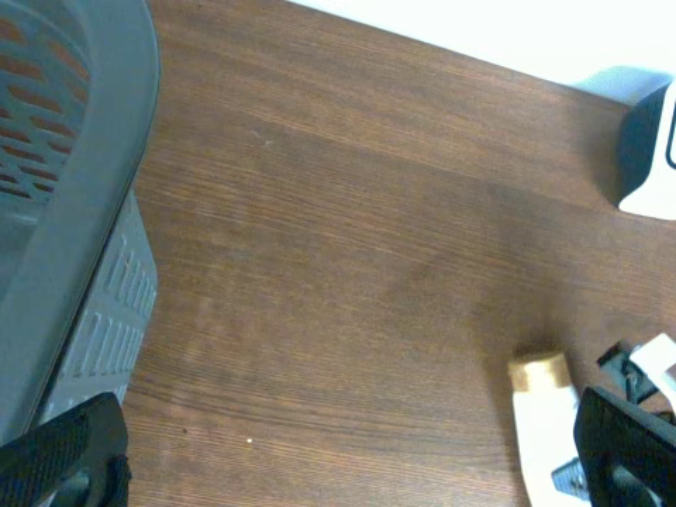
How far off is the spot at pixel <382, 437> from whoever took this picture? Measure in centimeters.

About 39.0 centimeters.

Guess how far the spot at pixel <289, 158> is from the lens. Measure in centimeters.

About 44.3 centimeters.

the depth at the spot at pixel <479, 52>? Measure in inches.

About 19.9 inches.

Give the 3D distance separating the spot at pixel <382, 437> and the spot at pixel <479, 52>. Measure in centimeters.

About 41.7 centimeters.

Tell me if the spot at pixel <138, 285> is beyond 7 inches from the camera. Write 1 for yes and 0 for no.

1

